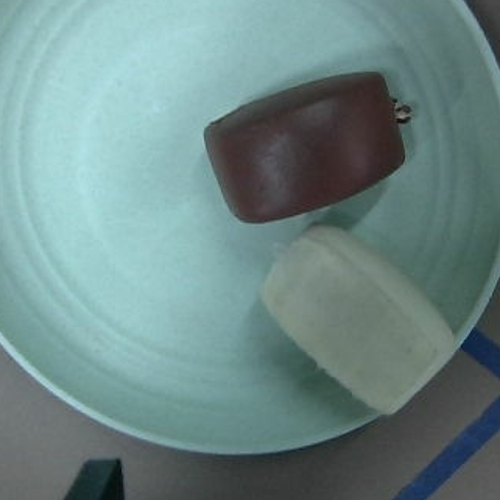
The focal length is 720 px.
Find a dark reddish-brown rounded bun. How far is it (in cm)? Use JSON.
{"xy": [306, 147], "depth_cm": 21.6}
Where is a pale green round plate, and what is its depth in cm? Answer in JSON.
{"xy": [58, 232], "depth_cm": 26.8}
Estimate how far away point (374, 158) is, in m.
0.220
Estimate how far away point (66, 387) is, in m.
0.265
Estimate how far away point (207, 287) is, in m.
0.270
